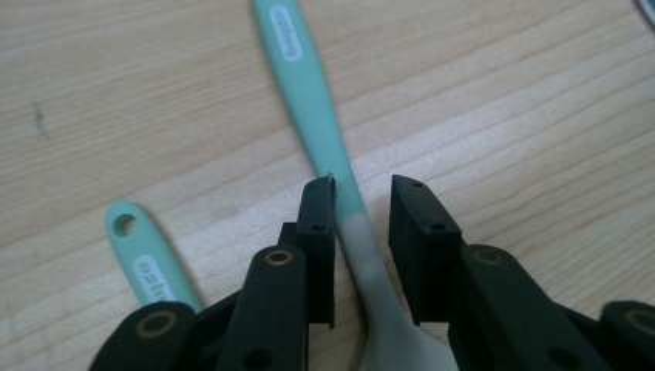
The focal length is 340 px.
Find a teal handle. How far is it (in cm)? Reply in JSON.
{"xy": [153, 271], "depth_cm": 10.4}
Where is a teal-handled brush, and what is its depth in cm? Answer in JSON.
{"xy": [400, 350], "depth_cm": 8.9}
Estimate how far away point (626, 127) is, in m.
0.125
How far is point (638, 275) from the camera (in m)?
0.112
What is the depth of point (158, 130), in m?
0.122
